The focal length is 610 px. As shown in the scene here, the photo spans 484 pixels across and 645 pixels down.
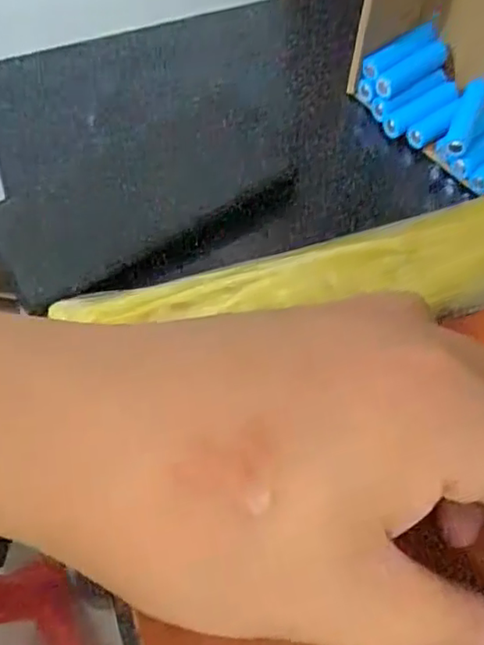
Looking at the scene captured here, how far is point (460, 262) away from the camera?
20.0 cm

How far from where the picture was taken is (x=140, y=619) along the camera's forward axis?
0.502 ft

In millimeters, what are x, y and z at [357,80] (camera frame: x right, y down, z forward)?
(71, -147, 389)

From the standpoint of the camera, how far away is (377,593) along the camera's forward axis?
119 millimetres

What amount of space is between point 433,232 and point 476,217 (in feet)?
0.051

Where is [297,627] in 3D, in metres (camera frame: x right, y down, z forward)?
(0.012, 0.063, 0.121)

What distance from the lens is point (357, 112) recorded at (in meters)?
0.402

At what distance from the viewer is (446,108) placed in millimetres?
373

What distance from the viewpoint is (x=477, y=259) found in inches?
7.85

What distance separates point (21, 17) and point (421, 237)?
746mm

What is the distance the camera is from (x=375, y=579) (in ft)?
0.388

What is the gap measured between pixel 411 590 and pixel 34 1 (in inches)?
33.06

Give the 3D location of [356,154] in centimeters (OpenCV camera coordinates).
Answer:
(7.7, -11.2, 42.1)

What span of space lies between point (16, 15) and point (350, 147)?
1.827 ft

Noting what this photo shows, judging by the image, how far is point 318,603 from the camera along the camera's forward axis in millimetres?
120

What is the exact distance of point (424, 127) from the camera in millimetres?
375
